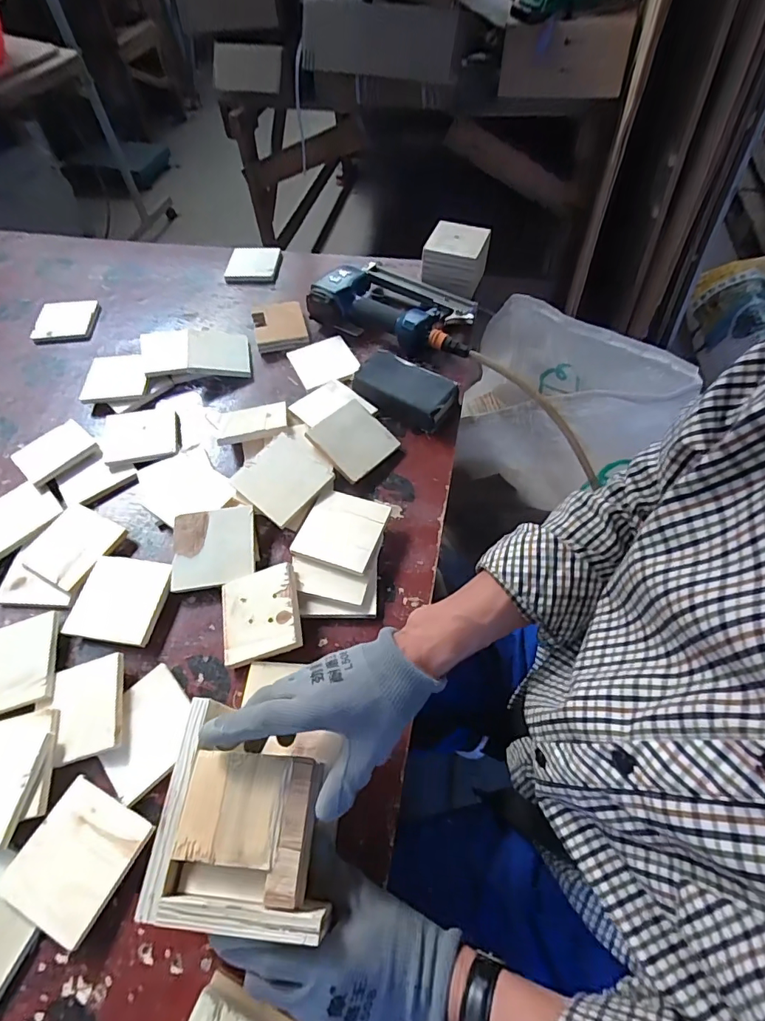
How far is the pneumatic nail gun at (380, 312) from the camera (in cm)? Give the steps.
Edges: (308, 291), (469, 350)
Actual size ≈ 27.2 cm
Apparent size = sqrt((469 - 308)^2 + (350 - 291)^2) = 171 px
Focal length ≈ 470 px
Depth = focal length * actual size / apparent size = 470 * 27.2 / 171 = 74.8 cm
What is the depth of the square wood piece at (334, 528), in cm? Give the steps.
Edges: (306, 517), (380, 542)
Actual size ≈ 8.9 cm
Apparent size = sqrt((380 - 306)^2 + (542 - 517)^2) = 78 px
Depth = focal length * actual size / apparent size = 470 * 8.9 / 78 = 53.6 cm
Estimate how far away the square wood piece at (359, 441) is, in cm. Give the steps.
Edges: (330, 414), (377, 467)
Actual size ≈ 9.1 cm
Apparent size = sqrt((377 - 330)^2 + (467 - 414)^2) = 71 px
Depth = focal length * actual size / apparent size = 470 * 9.1 / 71 = 60.2 cm
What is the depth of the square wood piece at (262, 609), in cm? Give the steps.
Edges: (289, 563), (226, 666)
Actual size ≈ 12.6 cm
Apparent size = sqrt((289 - 226)^2 + (666 - 563)^2) = 121 px
Depth = focal length * actual size / apparent size = 470 * 12.6 / 121 = 48.9 cm
